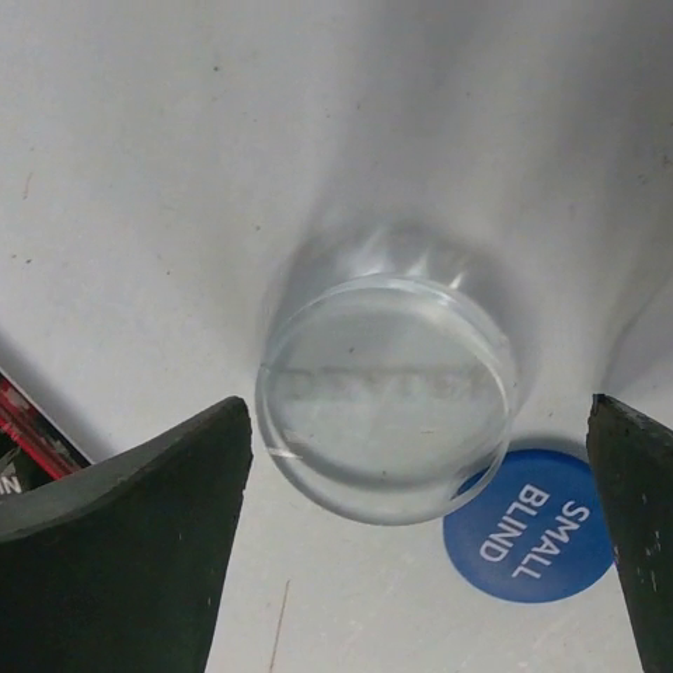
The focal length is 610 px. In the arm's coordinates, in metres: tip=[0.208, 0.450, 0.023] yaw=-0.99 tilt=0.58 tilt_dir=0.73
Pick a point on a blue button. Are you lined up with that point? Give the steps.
Blue button: pixel (527, 546)
Spot straight below the gripper: (419, 400)
Error right in the picture ~ 0.030 m
Error up in the picture ~ -0.042 m
Picture right, in the arm's axes = (cos(yaw), sin(yaw)) = (cos(-0.99), sin(-0.99)) = (0.549, -0.836)
Picture up, in the arm's axes = (-sin(yaw), cos(yaw)) = (0.836, 0.549)
Move = error right * picture right + error up * picture up = 0.030 * (0.549, -0.836) + (-0.042) * (0.836, 0.549) = (-0.019, -0.048) m
New position = tip + move = (0.208, 0.450) + (-0.019, -0.048) = (0.189, 0.402) m
Length of the move = sqrt((-0.019)**2 + (-0.048)**2) = 0.052 m
Lined up (within 0.02 m)? 0.052 >= 0.02, so no
